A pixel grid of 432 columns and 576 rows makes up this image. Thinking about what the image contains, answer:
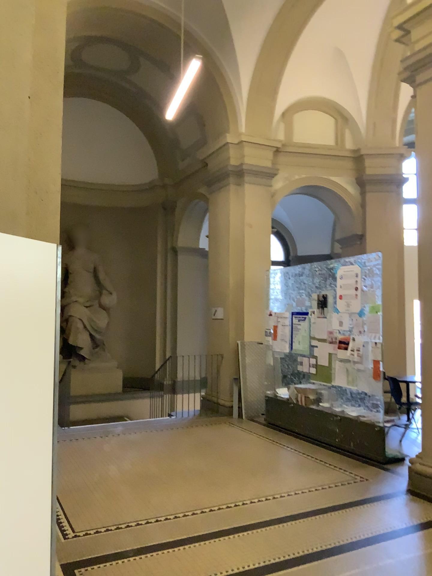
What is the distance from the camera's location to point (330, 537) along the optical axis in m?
3.57

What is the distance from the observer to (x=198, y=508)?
4074mm

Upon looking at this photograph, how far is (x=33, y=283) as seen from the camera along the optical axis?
196cm

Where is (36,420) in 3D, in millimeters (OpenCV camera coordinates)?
(-728, 565, 1953)

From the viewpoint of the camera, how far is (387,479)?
4828 mm

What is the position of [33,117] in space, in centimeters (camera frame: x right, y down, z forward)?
(-97, -88, 256)

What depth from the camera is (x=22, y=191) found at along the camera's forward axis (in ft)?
7.97

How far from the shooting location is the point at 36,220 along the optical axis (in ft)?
8.11

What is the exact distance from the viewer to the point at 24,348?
1904 mm

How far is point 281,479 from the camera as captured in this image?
193 inches

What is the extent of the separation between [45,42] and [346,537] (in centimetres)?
386

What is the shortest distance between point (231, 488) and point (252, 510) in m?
0.54

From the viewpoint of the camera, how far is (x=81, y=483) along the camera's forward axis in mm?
4551

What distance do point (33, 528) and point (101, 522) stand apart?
79.2 inches

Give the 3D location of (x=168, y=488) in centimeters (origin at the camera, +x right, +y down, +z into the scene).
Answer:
(-44, 195, 453)
